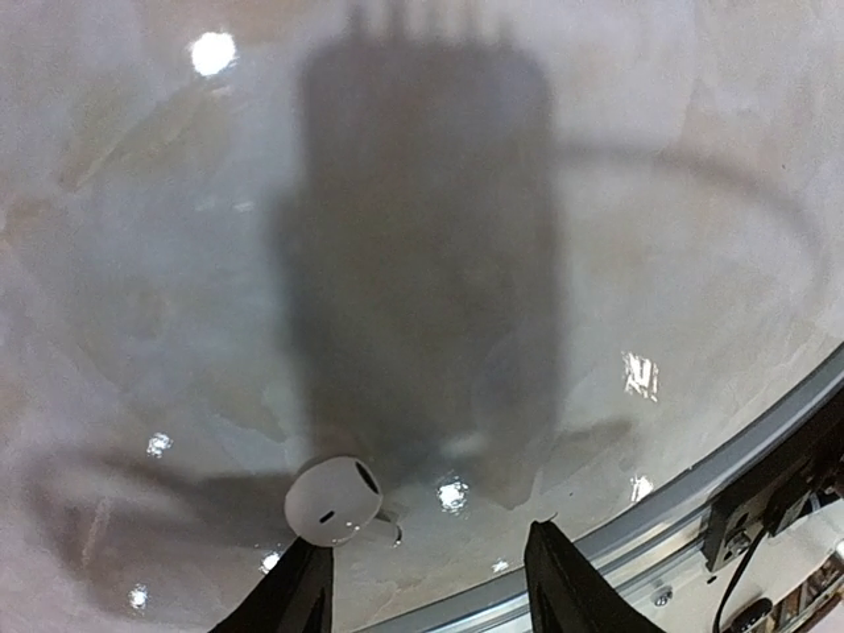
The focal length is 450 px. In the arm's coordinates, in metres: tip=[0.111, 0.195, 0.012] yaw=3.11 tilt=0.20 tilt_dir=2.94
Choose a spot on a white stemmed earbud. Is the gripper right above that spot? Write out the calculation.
White stemmed earbud: at (332, 501)
Where the gripper would land: (424, 527)
Gap right in the image ≈ -0.019 m
Gap up in the image ≈ 0.022 m
Image right, in the arm's axes = (cos(yaw), sin(yaw)) = (cos(3.11), sin(3.11)) = (-1.000, 0.032)
Image up, in the arm's axes = (-sin(yaw), cos(yaw)) = (-0.032, -1.000)
Move = gap right × image right + gap up × image up = -0.019 × (-1.000, 0.032) + 0.022 × (-0.032, -1.000) = (0.018, -0.023) m
Goal = tip + move = (0.111, 0.195) + (0.018, -0.023) = (0.129, 0.172) m
Distance to move = √(0.018² + (-0.023)²) = 0.029 m
Lined up (within 0.02 m)? 0.029 ≥ 0.02, so no
